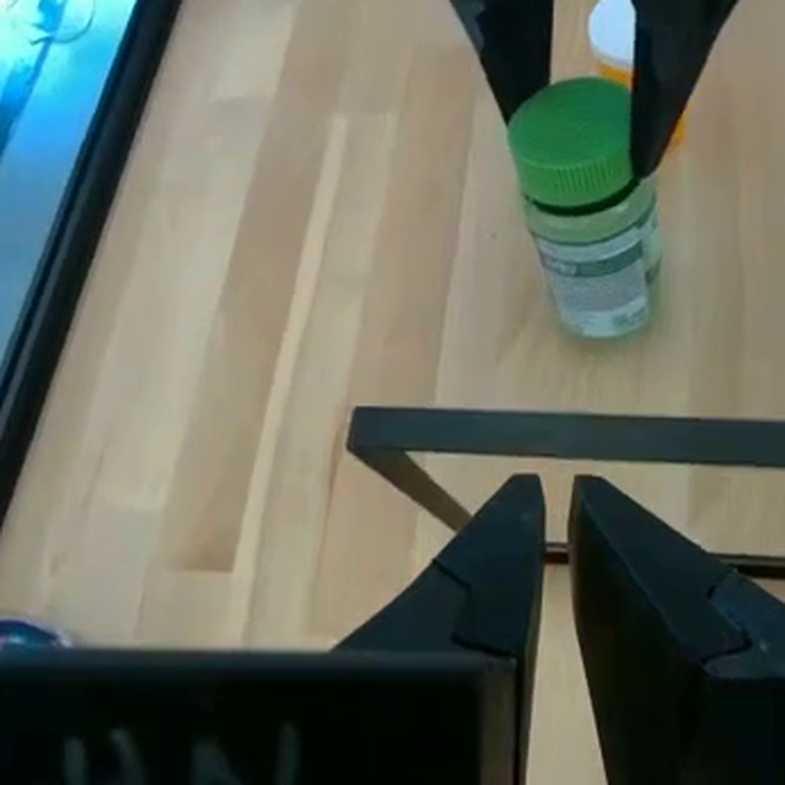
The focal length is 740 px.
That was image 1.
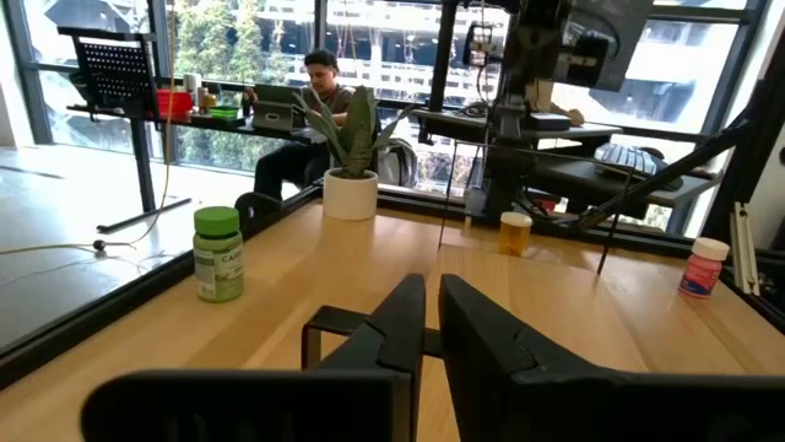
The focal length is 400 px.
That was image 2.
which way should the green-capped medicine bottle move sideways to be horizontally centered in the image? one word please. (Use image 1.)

left

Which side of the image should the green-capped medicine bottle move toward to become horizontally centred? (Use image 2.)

right

